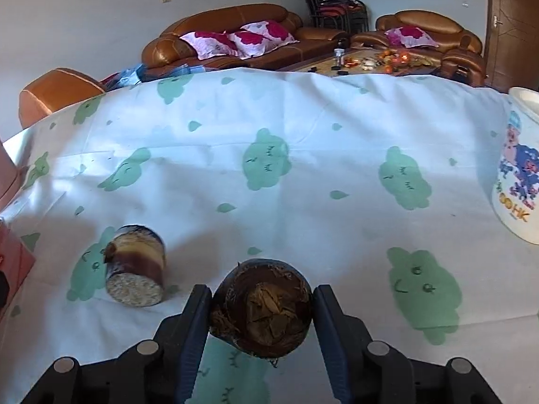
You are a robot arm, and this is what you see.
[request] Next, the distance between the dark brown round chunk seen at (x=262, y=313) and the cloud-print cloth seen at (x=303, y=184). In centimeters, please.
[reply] Roughly 14.1 cm
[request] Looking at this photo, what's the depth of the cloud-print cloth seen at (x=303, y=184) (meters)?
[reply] Roughly 0.227 m
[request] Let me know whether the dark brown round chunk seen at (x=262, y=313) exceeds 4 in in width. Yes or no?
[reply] No
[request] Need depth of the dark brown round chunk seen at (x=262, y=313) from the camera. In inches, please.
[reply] Roughly 4.1 in
